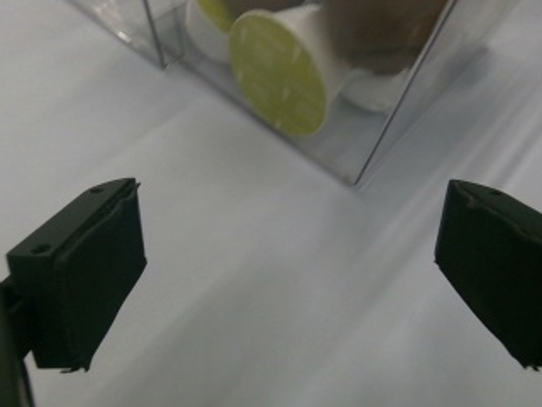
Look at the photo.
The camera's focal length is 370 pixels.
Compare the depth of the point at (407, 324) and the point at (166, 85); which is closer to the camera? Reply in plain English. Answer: Looks like the point at (407, 324).
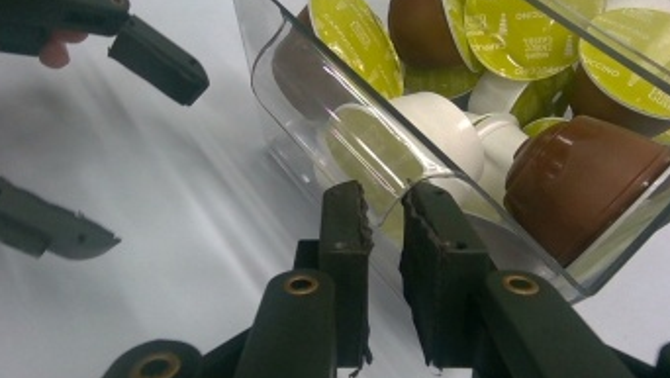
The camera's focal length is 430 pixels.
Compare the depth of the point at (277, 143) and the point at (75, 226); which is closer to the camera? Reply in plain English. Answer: Looks like the point at (75, 226).
